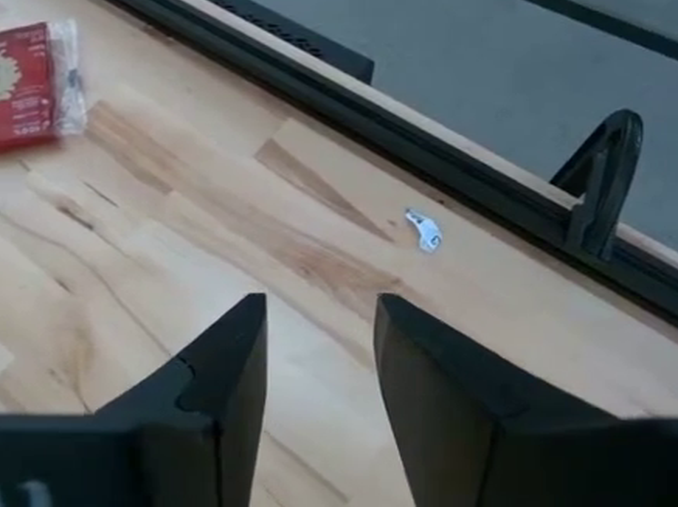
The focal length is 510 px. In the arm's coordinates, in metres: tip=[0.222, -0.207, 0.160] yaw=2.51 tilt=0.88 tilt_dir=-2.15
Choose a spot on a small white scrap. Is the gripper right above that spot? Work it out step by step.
Small white scrap: at (430, 234)
Spot straight below the gripper: (316, 432)
Offset right in the picture ≈ 0.070 m
Offset up in the picture ≈ 0.107 m
Picture right, in the arm's axes = (cos(yaw), sin(yaw)) = (cos(2.51), sin(2.51)) = (-0.807, 0.590)
Picture up, in the arm's axes = (-sin(yaw), cos(yaw)) = (-0.590, -0.807)
Move = offset right · picture right + offset up · picture up = 0.070 · (-0.807, 0.590) + 0.107 · (-0.590, -0.807) = (-0.120, -0.045) m
Goal = tip + move = (0.222, -0.207) + (-0.120, -0.045) = (0.102, -0.252) m
Length of the move = √((-0.120)² + (-0.045)²) = 0.128 m
Lined up (within 0.02 m)? 0.128 ≥ 0.02, so no
